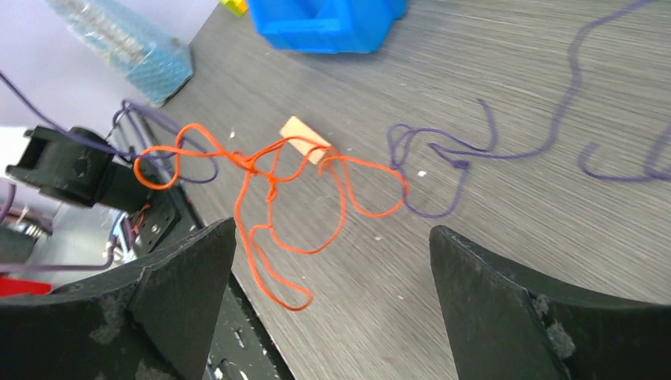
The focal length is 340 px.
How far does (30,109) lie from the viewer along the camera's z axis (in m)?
0.622

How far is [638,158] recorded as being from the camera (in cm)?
19.8

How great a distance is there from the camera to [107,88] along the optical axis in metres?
0.675

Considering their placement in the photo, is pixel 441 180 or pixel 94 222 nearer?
pixel 441 180

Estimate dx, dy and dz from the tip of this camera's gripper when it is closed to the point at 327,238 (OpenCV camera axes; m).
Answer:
(-0.005, 0.025, 0.153)

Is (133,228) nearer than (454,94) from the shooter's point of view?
No

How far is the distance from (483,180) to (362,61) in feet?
0.633

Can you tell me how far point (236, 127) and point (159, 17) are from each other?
1.237 ft

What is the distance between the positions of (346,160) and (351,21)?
123mm

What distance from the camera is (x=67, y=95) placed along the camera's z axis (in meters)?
0.644

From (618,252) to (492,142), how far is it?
4.05 inches

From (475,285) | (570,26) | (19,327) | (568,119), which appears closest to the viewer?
(19,327)

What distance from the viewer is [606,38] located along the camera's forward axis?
0.233 m

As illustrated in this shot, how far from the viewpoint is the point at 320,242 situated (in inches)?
12.02

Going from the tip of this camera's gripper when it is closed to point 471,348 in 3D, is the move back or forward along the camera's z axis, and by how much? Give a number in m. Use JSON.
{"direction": "back", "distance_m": 0.047}

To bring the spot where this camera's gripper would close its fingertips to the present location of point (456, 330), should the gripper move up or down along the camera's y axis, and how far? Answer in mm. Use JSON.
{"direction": "down", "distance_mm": 30}

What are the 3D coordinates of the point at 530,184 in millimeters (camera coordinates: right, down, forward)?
(128, -5, 226)

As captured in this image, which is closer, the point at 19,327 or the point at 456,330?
the point at 19,327

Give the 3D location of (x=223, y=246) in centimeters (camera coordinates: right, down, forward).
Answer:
(-4.5, 2.2, 13.4)

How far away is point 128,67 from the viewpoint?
21.74 inches

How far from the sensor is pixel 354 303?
0.873 feet

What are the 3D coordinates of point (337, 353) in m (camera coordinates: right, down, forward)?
(0.000, 0.123, 0.259)

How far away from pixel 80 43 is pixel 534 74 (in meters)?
0.736

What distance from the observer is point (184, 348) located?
0.102 m

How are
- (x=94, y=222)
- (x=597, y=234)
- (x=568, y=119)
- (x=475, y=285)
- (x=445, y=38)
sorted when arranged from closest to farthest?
(x=475, y=285) → (x=597, y=234) → (x=568, y=119) → (x=445, y=38) → (x=94, y=222)

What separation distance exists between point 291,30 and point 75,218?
582 millimetres

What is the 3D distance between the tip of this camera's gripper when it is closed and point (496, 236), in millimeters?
134
